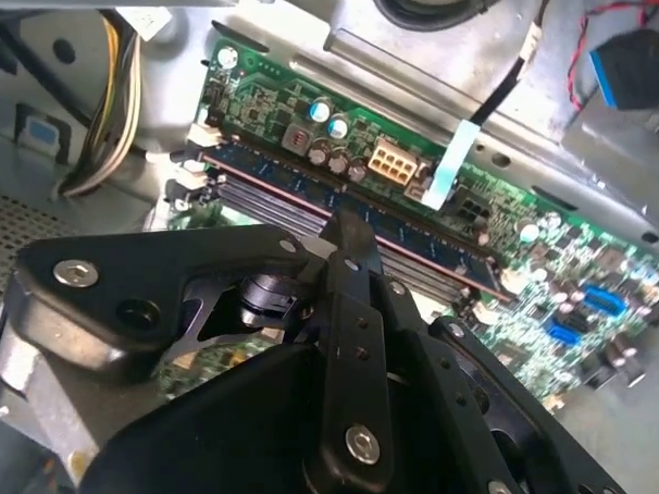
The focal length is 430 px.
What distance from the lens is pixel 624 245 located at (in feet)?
0.64

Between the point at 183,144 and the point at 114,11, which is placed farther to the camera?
the point at 183,144

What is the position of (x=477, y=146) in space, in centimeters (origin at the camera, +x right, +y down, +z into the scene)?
(6.6, -4.5, 19.1)

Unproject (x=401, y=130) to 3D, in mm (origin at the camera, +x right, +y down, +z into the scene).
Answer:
(31, -49, 181)

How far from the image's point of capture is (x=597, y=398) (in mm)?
229

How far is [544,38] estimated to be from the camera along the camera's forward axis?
0.17m

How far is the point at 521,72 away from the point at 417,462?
14.1cm

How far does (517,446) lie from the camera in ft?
0.30

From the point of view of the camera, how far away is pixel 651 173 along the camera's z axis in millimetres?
129

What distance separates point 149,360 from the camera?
67 millimetres

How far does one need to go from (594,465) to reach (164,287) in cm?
9.0

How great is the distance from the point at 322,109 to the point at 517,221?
0.10m

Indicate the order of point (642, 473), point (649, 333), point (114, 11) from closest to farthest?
1. point (114, 11)
2. point (642, 473)
3. point (649, 333)

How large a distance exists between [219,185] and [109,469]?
0.511 ft

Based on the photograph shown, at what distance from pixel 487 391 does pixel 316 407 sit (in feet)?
0.17

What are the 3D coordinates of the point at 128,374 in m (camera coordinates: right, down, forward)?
(-0.031, 0.020, 0.066)

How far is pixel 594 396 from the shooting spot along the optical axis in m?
0.23

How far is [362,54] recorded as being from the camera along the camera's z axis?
18.1 centimetres

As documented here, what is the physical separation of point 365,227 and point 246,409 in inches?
3.67

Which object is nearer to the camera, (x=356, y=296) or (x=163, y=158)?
(x=356, y=296)

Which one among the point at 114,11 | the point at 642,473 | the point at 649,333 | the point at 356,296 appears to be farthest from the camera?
the point at 649,333

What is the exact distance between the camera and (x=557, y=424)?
92 millimetres

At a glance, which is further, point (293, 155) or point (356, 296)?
point (293, 155)
